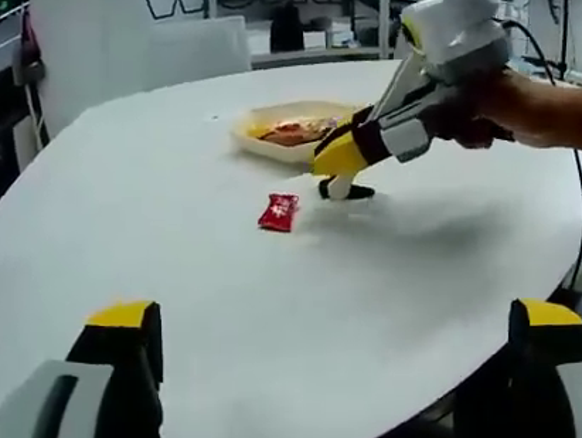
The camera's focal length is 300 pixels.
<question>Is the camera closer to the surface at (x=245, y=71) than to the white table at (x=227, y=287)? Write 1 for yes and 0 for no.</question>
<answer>0</answer>
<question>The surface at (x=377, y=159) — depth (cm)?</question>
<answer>around 21.4 cm</answer>
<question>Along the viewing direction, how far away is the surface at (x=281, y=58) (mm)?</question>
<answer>around 2168 mm</answer>
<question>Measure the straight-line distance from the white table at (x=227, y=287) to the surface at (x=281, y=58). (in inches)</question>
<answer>around 92.5 in</answer>
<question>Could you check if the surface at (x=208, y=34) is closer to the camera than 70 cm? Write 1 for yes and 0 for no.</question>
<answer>0</answer>
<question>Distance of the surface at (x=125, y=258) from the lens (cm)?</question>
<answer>around 26.0 cm</answer>
